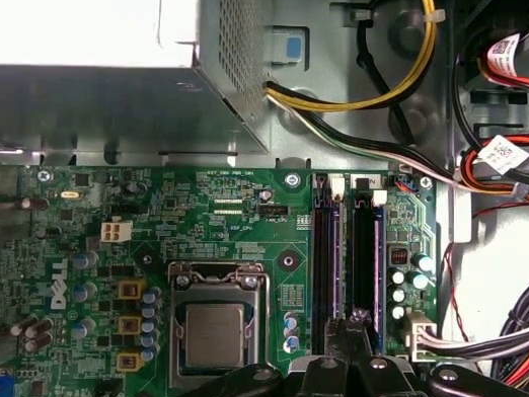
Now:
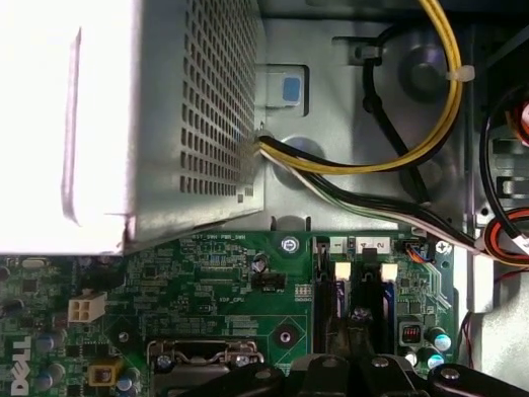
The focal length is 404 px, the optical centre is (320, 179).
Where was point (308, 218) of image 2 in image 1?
[308, 159]
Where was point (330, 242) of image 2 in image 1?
[328, 177]
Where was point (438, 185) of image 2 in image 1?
[423, 133]
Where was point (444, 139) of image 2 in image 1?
[422, 75]
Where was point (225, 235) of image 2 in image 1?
[236, 171]
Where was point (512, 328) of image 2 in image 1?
[489, 259]
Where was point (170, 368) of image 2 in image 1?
[188, 285]
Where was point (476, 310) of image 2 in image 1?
[457, 240]
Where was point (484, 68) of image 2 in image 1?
[463, 28]
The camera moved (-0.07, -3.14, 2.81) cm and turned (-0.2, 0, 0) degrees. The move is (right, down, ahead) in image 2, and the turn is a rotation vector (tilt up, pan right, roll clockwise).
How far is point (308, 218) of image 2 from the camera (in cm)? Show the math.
Same point in image 1: (308, 159)
Lens distortion: small
With the camera's turn undone = (308, 159) rotated by (0.2, 0, 0) degrees = (308, 158)
Disparity in y = 158 - 218 = -60 px
Pixels from centre = 158 - 179 = -21 px
Depth = (focal length * move down - pixels from centre * move ahead) / disparity = (404 * (-3.14) - (-21) * 2.81) / (-60) = (-1268.56 - (-59.01)) / (-60) = -1209.55 / (-60) = 20.2 cm
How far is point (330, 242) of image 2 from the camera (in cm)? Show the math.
Same point in image 1: (328, 177)
Lens distortion: small
With the camera's turn undone = (328, 177) rotated by (0.2, 0, 0) degrees = (328, 176)
Disparity in y = 176 - 242 = -66 px
Pixels from centre = 176 - 179 = -3 px
Depth = (focal length * move down - pixels from centre * move ahead) / disparity = (404 * (-3.14) - (-3) * 2.81) / (-66) = (-1268.56 - (-8.43)) / (-66) = -1260.13 / (-66) = 19.1 cm
